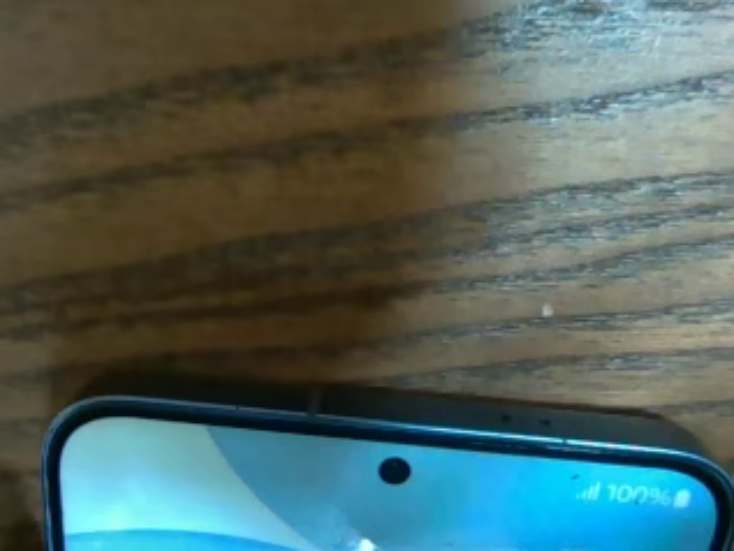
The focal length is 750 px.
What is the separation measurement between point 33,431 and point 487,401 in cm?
5.3

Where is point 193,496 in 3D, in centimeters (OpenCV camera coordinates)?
(-2.0, 2.5, 8.3)

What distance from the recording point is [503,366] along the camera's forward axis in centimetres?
8.4

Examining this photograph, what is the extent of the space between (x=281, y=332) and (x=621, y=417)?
40 mm

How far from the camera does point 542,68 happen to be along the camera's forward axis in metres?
0.074

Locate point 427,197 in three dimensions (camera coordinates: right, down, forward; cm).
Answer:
(0.6, -0.8, 7.8)

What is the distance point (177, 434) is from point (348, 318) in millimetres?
23

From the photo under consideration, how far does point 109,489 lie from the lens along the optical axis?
83 mm

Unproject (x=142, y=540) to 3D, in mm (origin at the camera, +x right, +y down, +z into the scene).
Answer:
(-26, 31, 85)

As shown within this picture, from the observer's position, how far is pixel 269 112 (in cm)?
7.6

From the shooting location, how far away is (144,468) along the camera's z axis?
8.3cm

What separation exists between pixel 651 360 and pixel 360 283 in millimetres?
34

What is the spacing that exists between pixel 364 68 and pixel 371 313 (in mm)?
25

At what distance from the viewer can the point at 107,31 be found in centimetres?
7.4

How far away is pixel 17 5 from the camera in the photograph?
0.240ft

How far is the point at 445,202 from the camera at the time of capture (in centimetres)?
7.9

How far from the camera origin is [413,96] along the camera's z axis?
75mm
